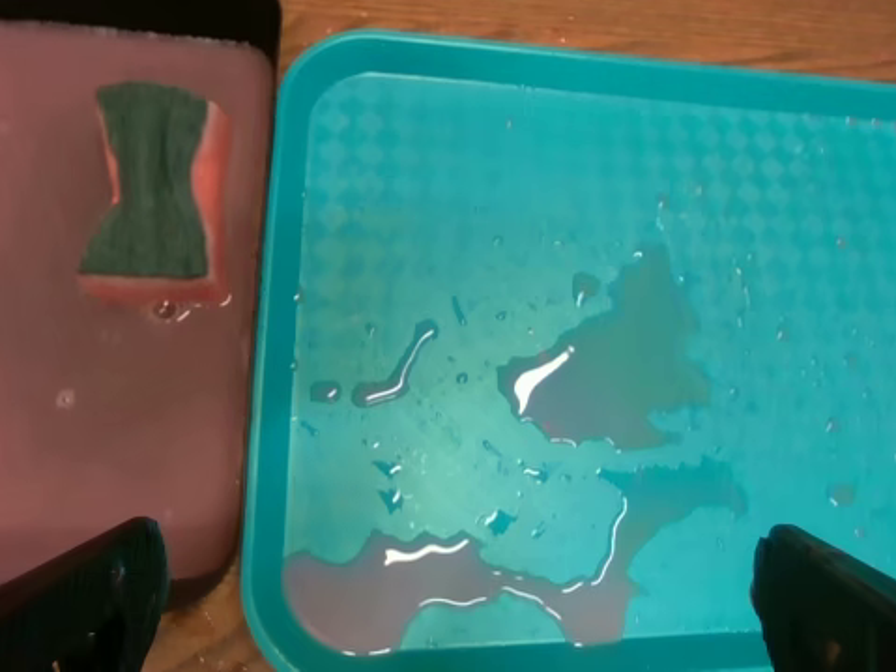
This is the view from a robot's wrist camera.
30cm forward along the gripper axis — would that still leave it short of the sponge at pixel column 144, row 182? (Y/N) N.
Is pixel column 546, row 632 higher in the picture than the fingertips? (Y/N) N.
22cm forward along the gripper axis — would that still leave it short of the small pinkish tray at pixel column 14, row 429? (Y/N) N.
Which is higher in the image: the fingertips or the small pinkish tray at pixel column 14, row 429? The small pinkish tray at pixel column 14, row 429.
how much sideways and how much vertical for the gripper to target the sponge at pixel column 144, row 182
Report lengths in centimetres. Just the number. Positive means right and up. [-13.0, 2.0]
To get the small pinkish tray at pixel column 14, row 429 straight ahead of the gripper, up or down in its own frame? down
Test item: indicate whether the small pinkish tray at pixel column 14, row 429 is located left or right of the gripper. left
